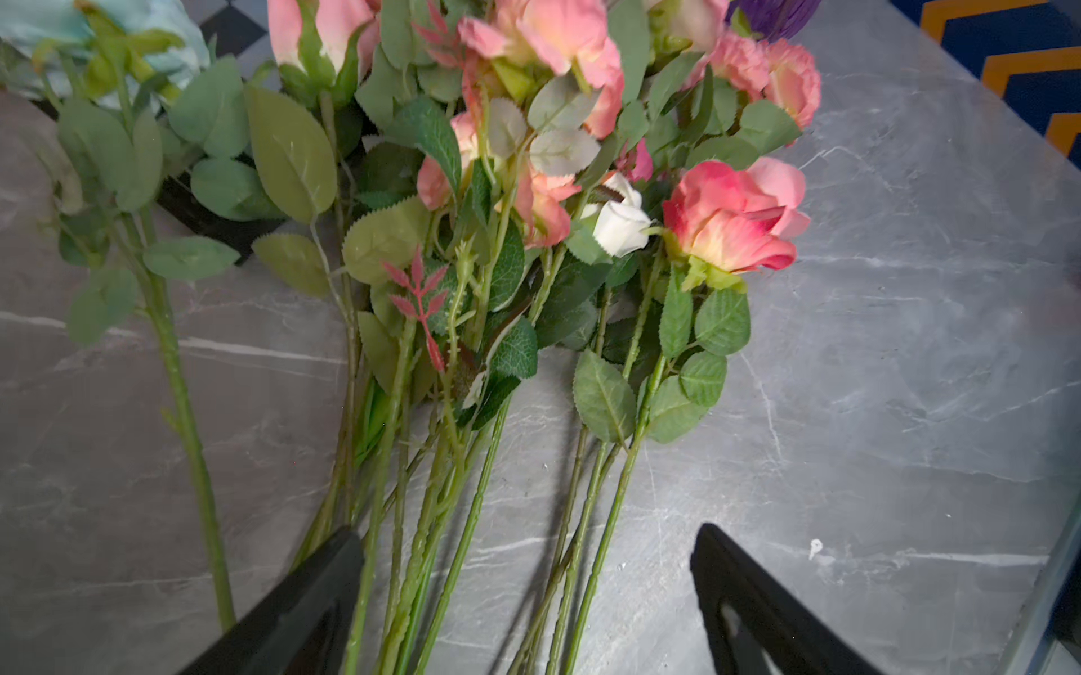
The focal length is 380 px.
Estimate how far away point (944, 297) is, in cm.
30.7
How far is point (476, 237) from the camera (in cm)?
16.0
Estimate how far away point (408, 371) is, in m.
0.202
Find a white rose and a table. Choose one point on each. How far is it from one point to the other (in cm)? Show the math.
White rose: pixel (620, 226), depth ≈ 21.5 cm
Table: pixel (876, 409), depth ≈ 27.4 cm
Offset in the image plane ≈ 22.8 cm
Depth offset = 27.4 - 21.5 = 5.9 cm
Straight-line distance = √(offset in the image plane² + depth offset²) = √(22.8² + 5.9²) = 23.6 cm
